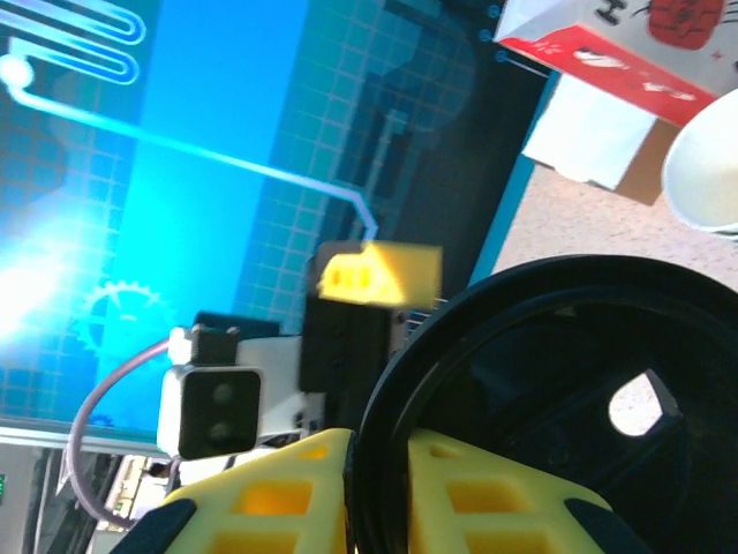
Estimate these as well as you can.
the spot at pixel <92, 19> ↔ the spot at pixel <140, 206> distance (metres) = 0.25
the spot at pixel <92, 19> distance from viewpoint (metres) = 0.59
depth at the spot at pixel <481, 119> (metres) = 0.77
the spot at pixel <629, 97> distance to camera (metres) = 0.40
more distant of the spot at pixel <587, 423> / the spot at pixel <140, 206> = spot at pixel <140, 206>
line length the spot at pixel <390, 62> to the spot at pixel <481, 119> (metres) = 0.18
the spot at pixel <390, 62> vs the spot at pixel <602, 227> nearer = spot at pixel <602, 227>
